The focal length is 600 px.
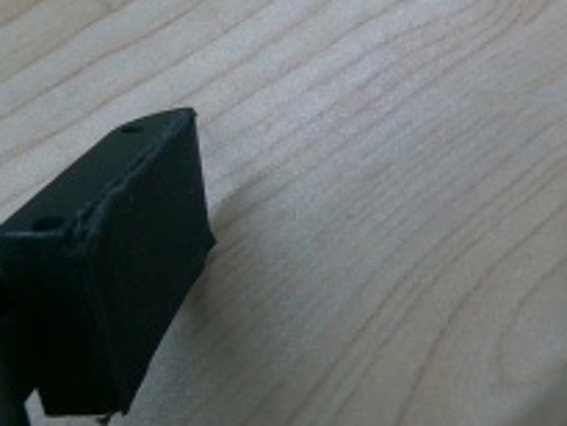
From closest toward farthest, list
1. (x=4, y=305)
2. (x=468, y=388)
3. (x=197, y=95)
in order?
(x=4, y=305)
(x=468, y=388)
(x=197, y=95)

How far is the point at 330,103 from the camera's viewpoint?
115 millimetres

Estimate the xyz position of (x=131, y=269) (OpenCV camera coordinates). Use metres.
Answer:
(-0.018, 0.007, 0.077)

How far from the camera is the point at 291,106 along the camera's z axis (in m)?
0.116

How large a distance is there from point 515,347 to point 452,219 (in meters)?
0.024

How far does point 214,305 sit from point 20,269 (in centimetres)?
4.1

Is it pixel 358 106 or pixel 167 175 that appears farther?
pixel 358 106

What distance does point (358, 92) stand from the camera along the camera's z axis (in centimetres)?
11.5

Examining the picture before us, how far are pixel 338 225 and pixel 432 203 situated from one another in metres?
0.017

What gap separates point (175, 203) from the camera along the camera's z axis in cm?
8.8

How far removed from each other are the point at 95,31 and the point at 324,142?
53 millimetres

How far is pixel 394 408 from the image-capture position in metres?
0.096

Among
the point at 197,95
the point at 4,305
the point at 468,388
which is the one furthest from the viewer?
the point at 197,95

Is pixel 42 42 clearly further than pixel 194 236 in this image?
Yes

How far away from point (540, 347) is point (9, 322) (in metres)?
0.075

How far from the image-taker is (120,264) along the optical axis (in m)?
0.075

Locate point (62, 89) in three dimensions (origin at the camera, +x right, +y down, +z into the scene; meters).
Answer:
(-0.042, -0.024, 0.124)

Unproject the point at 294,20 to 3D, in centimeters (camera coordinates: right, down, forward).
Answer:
(0.2, -3.9, 12.3)

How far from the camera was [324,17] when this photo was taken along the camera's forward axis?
4.79 inches

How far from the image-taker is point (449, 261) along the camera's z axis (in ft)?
0.334

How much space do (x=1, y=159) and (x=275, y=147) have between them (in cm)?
5.0

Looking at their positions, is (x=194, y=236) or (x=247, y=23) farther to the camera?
(x=247, y=23)

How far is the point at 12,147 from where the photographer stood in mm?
121
